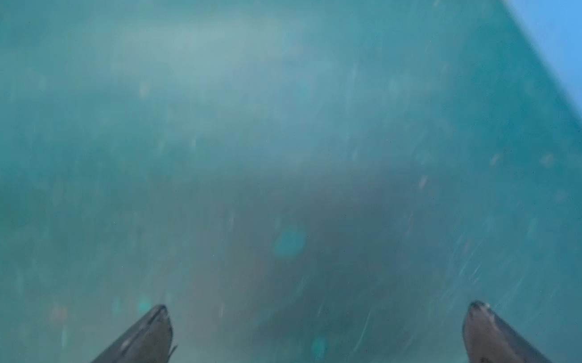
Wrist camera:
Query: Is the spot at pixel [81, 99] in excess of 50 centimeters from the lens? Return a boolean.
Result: false
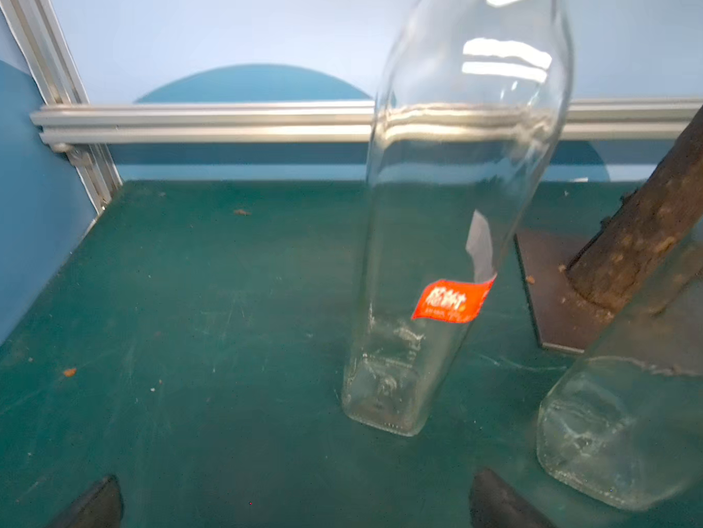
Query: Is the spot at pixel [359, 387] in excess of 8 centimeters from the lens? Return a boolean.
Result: true
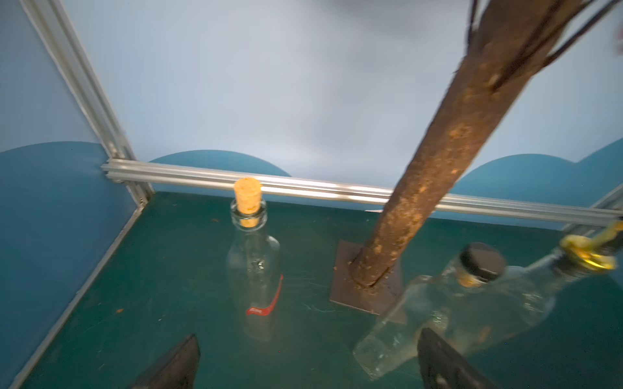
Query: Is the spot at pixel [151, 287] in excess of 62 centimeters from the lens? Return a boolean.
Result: false
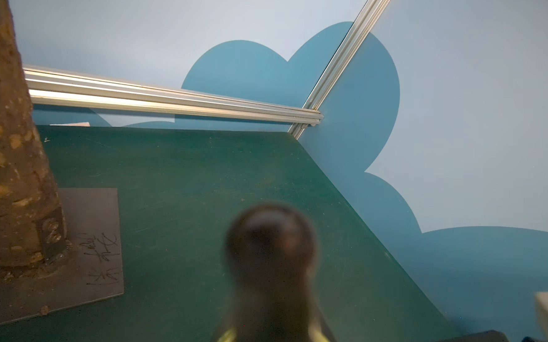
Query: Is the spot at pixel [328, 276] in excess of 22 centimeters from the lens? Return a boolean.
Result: true
